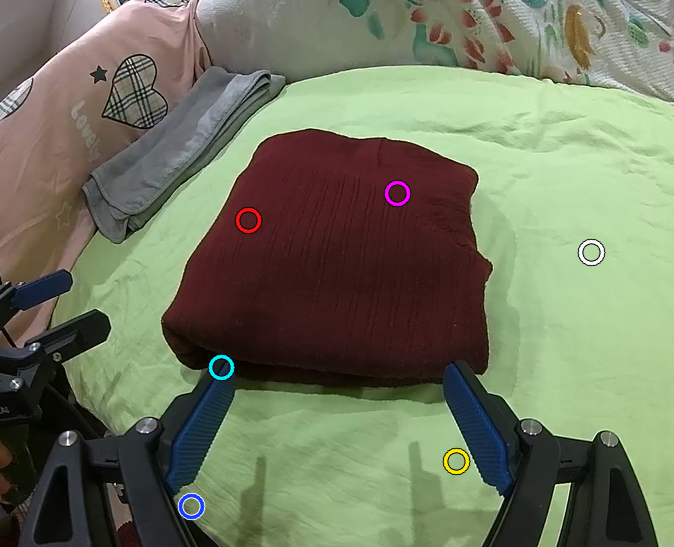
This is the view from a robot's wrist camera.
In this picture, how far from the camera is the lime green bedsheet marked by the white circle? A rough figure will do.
7 inches
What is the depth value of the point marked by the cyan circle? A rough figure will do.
4 inches
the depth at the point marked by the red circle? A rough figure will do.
9 inches
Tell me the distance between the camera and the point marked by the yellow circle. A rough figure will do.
6 inches
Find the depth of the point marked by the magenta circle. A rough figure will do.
9 inches
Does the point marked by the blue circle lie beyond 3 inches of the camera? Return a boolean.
true
